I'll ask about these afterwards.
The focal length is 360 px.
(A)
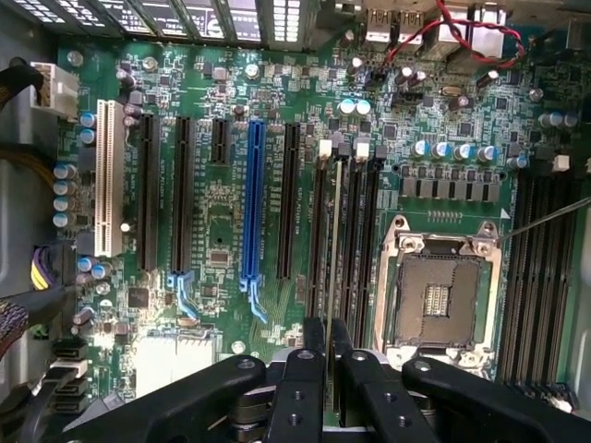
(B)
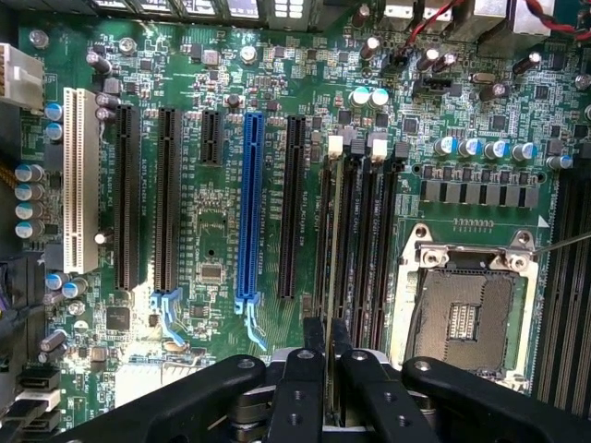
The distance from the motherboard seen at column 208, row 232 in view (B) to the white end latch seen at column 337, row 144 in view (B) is 7.7 cm.
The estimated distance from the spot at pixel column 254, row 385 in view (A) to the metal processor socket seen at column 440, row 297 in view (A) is 16.0 cm.
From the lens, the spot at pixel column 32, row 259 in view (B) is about 17.2 cm away.
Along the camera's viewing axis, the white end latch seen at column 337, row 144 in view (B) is 16.5 cm out.
